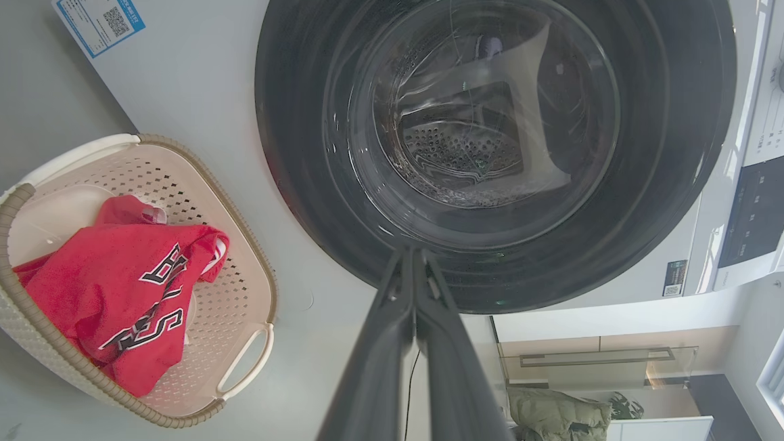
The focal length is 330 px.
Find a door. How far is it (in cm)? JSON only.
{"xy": [299, 166], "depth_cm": 35.1}
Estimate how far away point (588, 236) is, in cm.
35.6
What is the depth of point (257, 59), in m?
0.294
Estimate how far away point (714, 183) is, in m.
0.322
